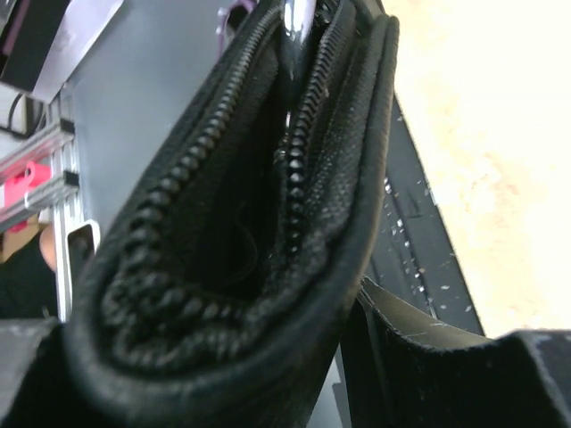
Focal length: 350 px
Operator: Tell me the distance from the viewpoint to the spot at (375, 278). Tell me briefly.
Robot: The spot at (375, 278) has a depth from the camera of 11.6 cm.
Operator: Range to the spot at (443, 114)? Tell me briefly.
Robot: The camera is separated from the spot at (443, 114) by 37.2 cm.
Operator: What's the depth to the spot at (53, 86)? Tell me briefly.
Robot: The depth of the spot at (53, 86) is 67.2 cm.
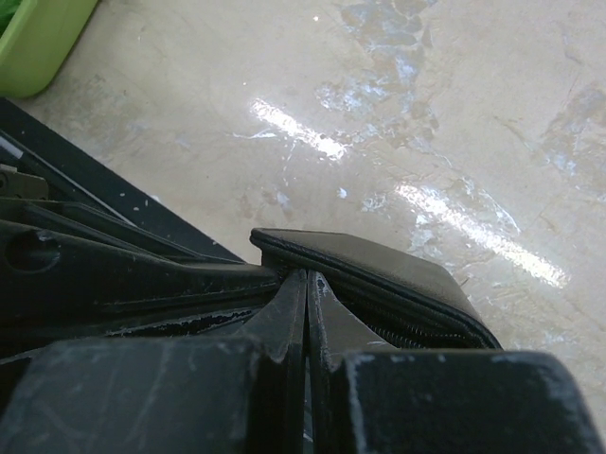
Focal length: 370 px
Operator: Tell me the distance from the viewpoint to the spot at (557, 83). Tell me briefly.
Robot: The spot at (557, 83) has a depth from the camera of 32.4 cm.
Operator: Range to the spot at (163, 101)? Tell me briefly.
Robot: The camera is separated from the spot at (163, 101) by 40.8 cm.
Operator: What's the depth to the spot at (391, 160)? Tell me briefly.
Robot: The depth of the spot at (391, 160) is 35.1 cm.
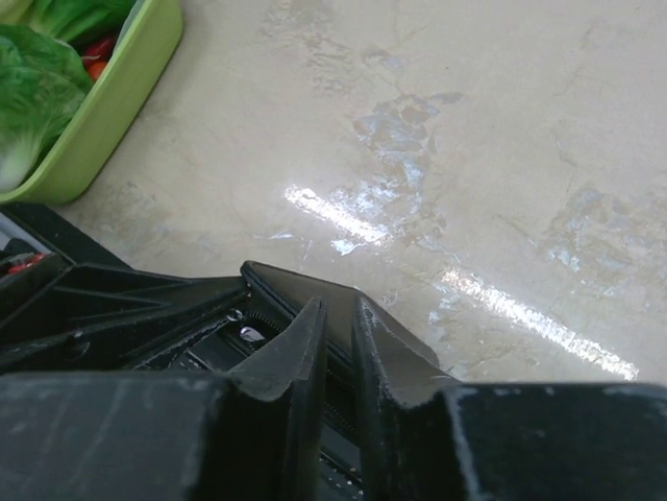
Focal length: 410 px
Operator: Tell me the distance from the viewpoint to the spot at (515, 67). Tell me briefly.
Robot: The spot at (515, 67) has a depth from the camera of 41.3 cm.
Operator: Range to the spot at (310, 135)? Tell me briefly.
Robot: The camera is separated from the spot at (310, 135) by 45.5 cm.
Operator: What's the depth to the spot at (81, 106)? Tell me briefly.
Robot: The depth of the spot at (81, 106) is 43.8 cm.
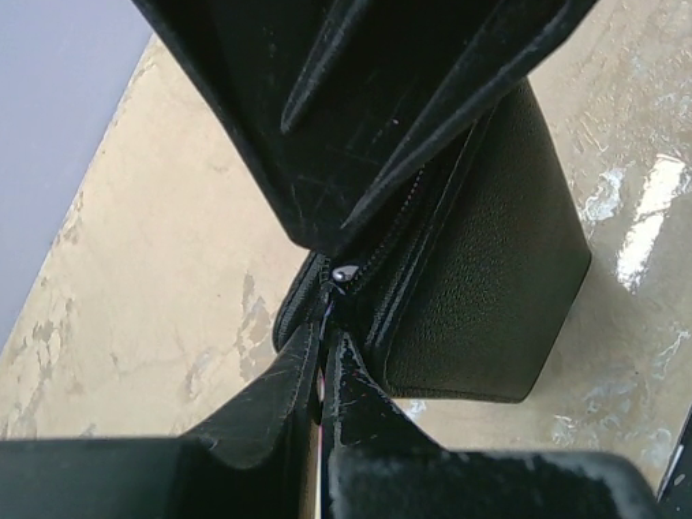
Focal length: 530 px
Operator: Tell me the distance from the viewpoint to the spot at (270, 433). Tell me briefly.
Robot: The spot at (270, 433) has a depth from the camera of 7.7 cm.
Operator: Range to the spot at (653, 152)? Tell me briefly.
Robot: The camera is separated from the spot at (653, 152) by 31.0 cm.
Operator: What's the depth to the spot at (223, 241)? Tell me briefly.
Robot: The depth of the spot at (223, 241) is 50.5 cm.
